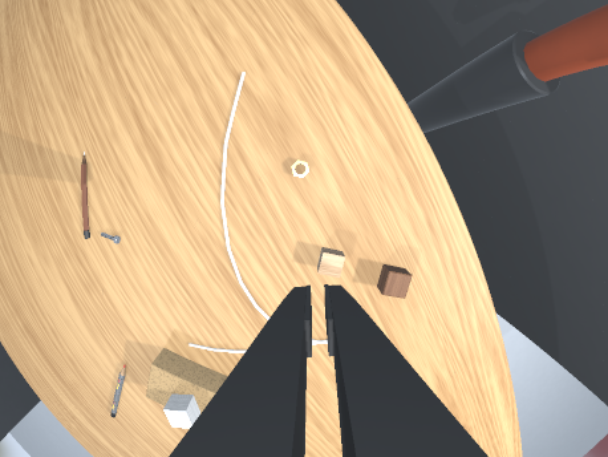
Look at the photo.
Does the pen at (118, 392) fall at a range of less than 80 cm from the camera?
(A) Yes (B) No
A
How far does the camera sit from the cube at (394, 280)?
(A) 15 cm (B) 29 cm
B
Tell me the distance from the camera to the box at (182, 379).
(A) 29 cm (B) 81 cm (C) 58 cm (D) 41 cm
A
Looking at this photo, what's the depth of the pencil at (85, 197)?
(A) 29 cm (B) 16 cm
A
Tell me the distance from the camera to pixel (567, 126).
(A) 24 cm (B) 60 cm (C) 38 cm (D) 97 cm
C
What is the true 3D distance from the nut at (296, 164) to the block at (331, 262)?
(A) 21 cm (B) 5 cm (C) 2 cm (D) 10 cm
D
